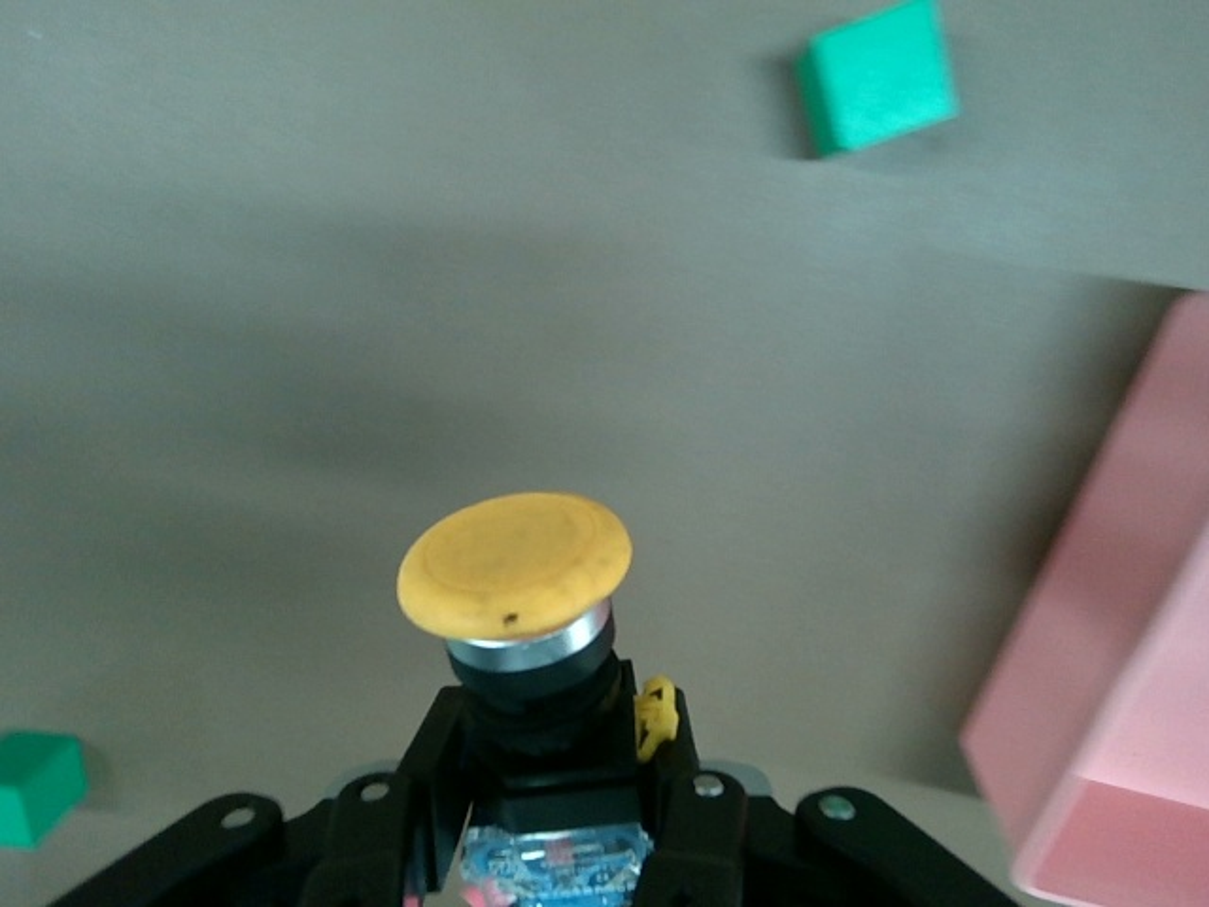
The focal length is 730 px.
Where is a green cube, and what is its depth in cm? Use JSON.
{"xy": [44, 783], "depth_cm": 48.8}
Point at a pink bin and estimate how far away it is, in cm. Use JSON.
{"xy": [1085, 737], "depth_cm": 35.3}
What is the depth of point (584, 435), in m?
0.42
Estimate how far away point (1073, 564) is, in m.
0.40
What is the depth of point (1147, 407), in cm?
37.1
